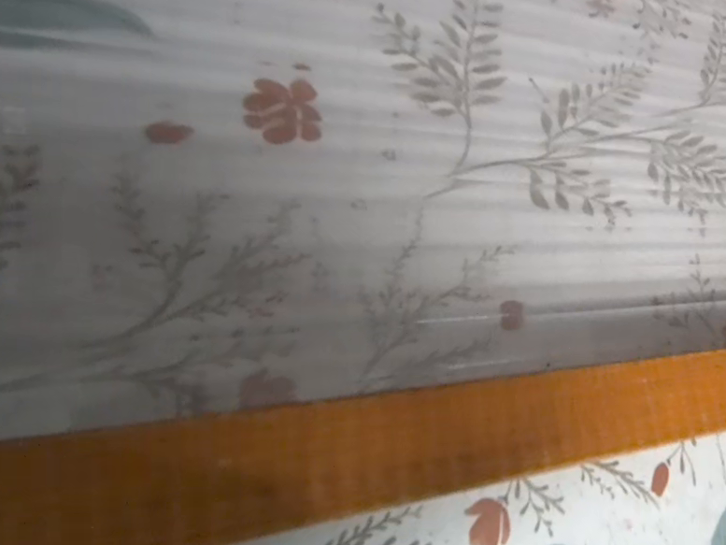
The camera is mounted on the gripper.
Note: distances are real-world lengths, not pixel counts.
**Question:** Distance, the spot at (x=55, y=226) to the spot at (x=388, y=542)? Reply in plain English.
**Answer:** In the real scene, the spot at (x=55, y=226) and the spot at (x=388, y=542) are separated by 3.4 in, point to point.

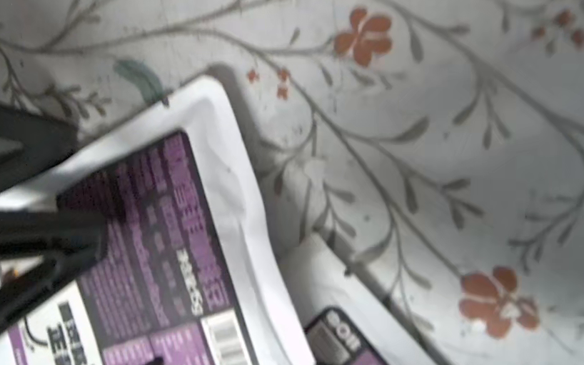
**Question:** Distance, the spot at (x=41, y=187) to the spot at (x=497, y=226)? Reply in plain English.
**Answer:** In the real scene, the spot at (x=41, y=187) and the spot at (x=497, y=226) are separated by 5.8 in, point to point.

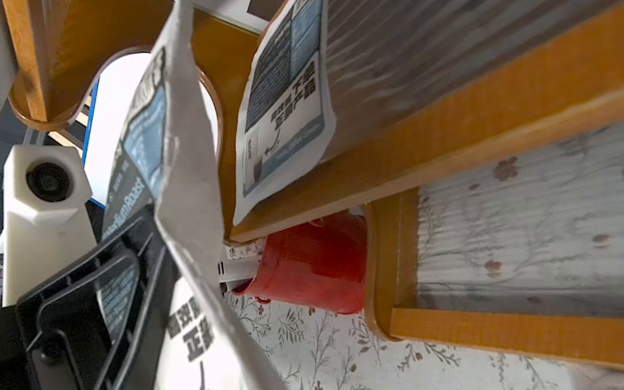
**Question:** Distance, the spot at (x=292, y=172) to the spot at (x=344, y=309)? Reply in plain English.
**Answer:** In the real scene, the spot at (x=292, y=172) and the spot at (x=344, y=309) are separated by 9.1 in, point to point.

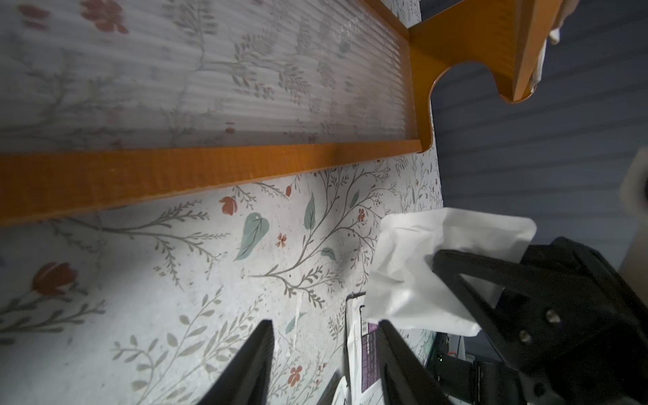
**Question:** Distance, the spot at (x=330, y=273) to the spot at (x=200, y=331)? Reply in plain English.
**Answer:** In the real scene, the spot at (x=330, y=273) and the spot at (x=200, y=331) are separated by 4.8 in, point to point.

